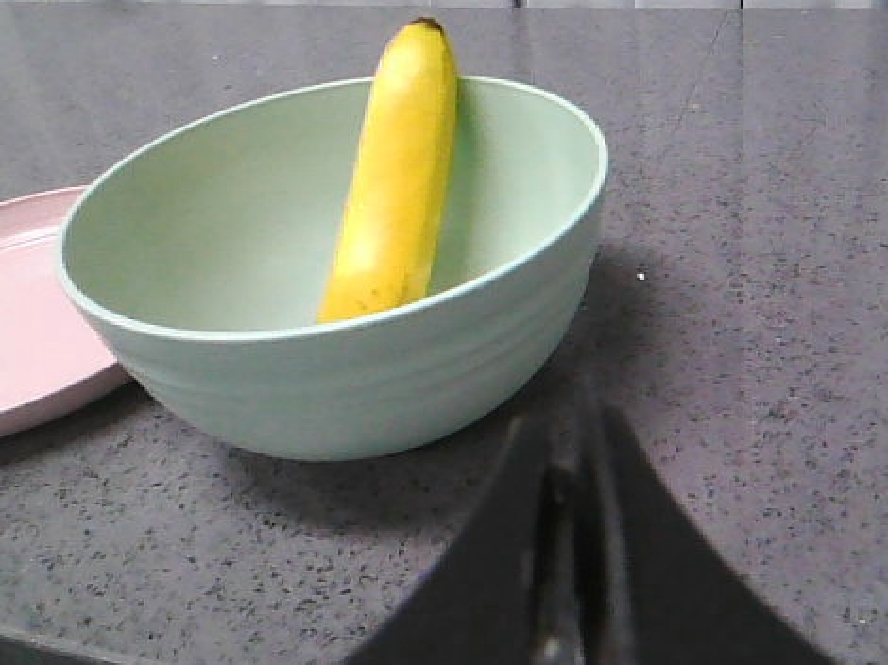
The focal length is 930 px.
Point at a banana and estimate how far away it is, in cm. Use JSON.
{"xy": [380, 271], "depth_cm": 36.8}
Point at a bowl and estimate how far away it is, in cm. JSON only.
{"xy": [195, 252], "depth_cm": 39.4}
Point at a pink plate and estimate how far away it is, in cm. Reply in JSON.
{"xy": [33, 363], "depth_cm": 41.6}
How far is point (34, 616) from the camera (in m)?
0.302
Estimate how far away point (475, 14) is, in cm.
80.7
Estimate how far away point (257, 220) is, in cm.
42.0
